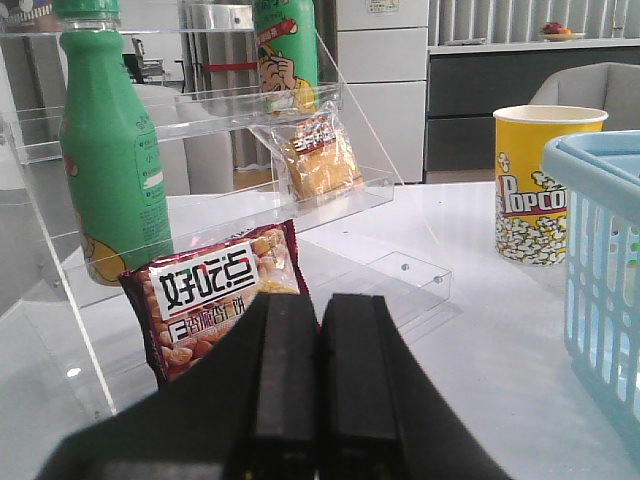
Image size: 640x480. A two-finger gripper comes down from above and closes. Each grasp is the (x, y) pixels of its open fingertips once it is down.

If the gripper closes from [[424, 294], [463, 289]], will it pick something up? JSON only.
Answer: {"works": true}

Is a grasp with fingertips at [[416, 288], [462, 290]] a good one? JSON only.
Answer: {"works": true}

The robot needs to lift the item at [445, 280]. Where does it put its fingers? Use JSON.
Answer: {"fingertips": [[415, 293], [465, 284]]}

